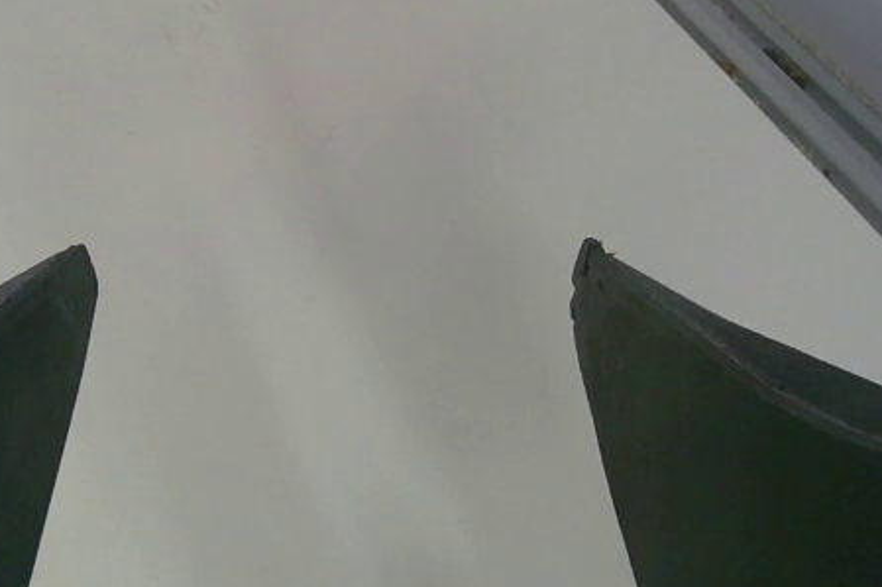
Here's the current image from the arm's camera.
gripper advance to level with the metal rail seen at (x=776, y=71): 9 inches
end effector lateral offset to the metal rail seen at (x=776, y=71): Right 9 inches
